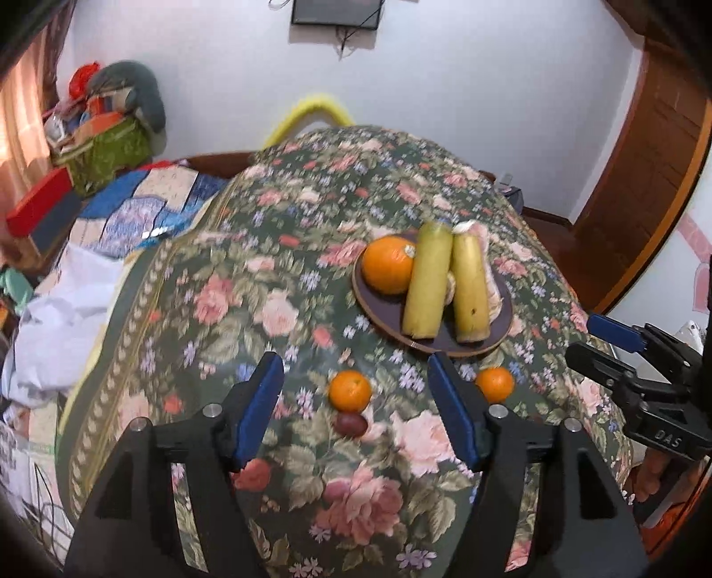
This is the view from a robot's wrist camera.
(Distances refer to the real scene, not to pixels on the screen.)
Any idea how far the spot at x=367, y=270 is from the spot at x=187, y=200? -> about 0.716 m
How much greater is the camera distance to the spot at x=585, y=329 than to the spot at x=367, y=270? -> about 0.054 m
I'd like to know the distance between the spot at x=373, y=54 and the spot at x=553, y=131. -> about 1.282 m
What's the distance from my viewpoint to the spot at x=187, y=200? -> about 0.693 m
